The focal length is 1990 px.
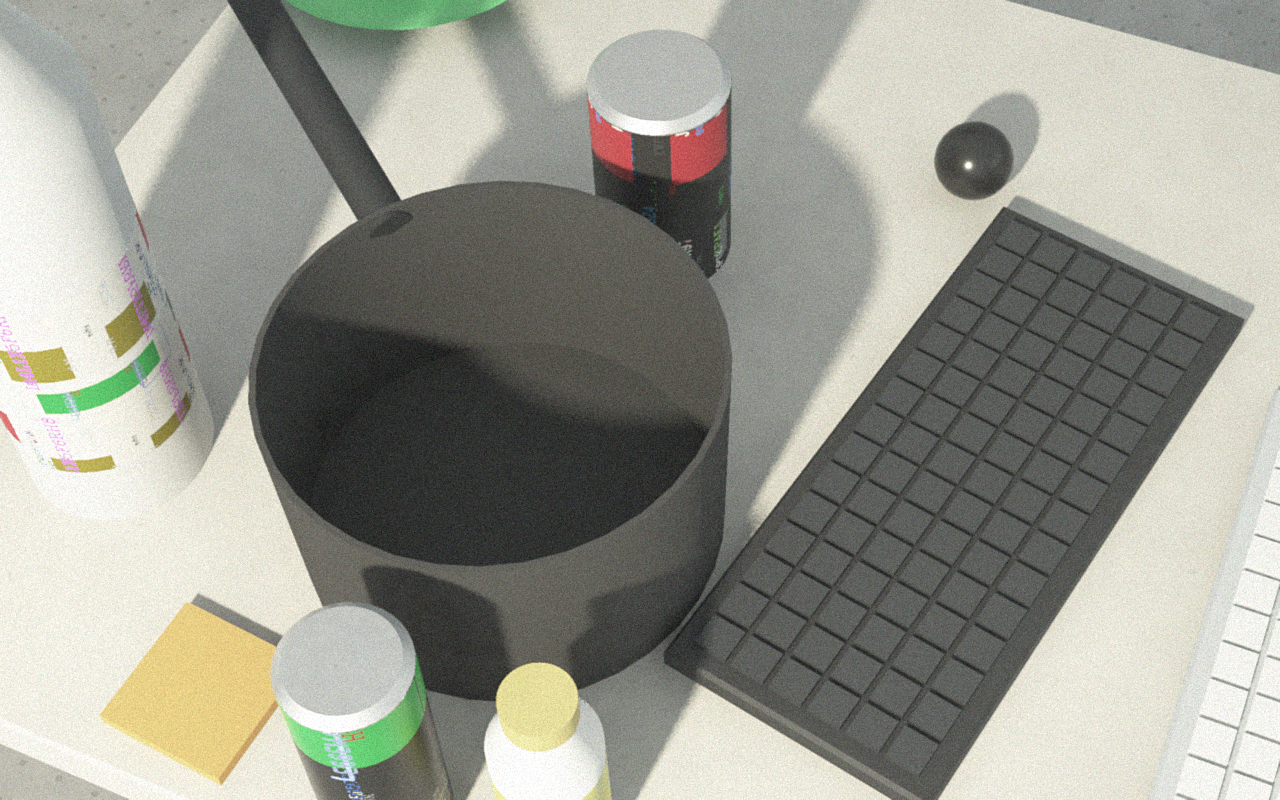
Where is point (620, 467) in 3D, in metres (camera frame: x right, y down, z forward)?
(-0.009, 0.031, 0.924)

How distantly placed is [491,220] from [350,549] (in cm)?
18.8

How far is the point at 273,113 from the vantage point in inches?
42.02

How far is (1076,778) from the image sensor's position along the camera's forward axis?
2.727 ft

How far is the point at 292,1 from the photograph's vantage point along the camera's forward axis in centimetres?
108.5

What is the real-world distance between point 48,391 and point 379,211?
6.29 inches

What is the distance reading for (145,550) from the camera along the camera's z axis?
0.912m

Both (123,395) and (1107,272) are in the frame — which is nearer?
(123,395)

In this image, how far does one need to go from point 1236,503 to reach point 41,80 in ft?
1.790

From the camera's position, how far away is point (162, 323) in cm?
86.2

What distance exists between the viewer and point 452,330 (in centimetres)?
95.2

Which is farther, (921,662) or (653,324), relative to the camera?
(653,324)

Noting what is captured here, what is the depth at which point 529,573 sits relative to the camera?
769 millimetres

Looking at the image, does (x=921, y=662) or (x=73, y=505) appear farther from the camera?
(x=73, y=505)

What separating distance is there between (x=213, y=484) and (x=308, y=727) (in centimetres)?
24.4

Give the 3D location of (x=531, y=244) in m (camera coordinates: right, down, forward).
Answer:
(-0.049, -0.071, 0.909)

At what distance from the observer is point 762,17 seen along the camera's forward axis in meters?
1.096

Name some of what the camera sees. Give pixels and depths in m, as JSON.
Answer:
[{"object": "ball", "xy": [974, 160], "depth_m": 0.984}, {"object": "can", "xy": [666, 137], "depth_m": 0.891}]
